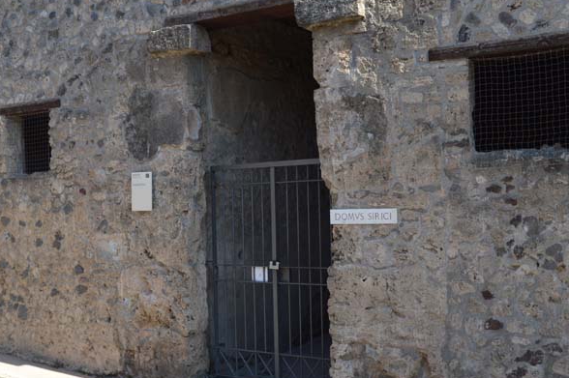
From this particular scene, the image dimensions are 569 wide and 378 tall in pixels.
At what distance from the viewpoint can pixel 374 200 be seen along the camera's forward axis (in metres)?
4.98

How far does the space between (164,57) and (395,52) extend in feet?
6.65

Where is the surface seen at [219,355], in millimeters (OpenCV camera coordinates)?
(-529, 1352, 6103)

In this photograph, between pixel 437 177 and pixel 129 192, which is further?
pixel 129 192

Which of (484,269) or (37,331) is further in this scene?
(37,331)

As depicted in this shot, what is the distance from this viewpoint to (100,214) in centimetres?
643

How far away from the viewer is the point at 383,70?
16.2 feet

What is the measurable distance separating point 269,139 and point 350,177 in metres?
2.08

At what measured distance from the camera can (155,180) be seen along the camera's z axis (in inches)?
239

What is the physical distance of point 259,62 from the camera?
22.5 ft

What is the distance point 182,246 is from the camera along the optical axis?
19.5 ft

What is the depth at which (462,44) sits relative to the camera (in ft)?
15.3

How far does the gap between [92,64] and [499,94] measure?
3497 millimetres

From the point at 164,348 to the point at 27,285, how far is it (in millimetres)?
1758

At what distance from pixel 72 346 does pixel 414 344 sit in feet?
10.9

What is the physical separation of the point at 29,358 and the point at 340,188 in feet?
12.1

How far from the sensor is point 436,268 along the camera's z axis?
15.4 ft

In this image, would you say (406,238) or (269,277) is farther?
(269,277)

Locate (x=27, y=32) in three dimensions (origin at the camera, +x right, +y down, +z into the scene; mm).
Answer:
(-2360, -1439, 7006)

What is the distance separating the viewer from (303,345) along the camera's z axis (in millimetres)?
7137

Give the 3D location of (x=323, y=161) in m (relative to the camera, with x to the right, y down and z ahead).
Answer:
(0.27, -0.18, 5.18)
